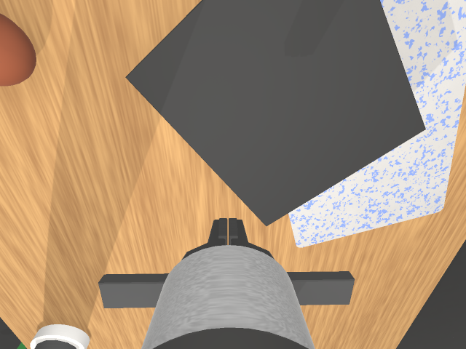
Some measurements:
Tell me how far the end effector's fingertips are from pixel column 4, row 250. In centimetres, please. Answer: 36.0 cm
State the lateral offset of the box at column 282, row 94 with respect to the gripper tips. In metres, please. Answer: 0.045 m right
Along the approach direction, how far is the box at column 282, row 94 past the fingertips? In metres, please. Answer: 0.060 m
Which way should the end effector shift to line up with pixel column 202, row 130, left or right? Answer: left
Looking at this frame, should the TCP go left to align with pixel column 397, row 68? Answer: no
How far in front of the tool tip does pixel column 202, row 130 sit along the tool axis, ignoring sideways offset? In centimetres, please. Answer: 6.4 cm
